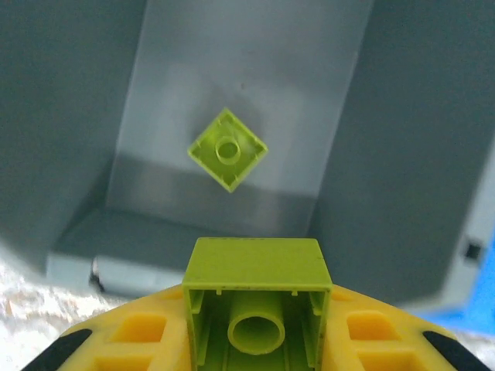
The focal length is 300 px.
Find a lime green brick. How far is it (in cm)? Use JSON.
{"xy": [227, 150], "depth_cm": 16.8}
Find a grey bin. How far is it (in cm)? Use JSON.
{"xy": [366, 97], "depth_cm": 16.5}
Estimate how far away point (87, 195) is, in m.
0.152
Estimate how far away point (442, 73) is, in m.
0.112
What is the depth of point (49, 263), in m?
0.126
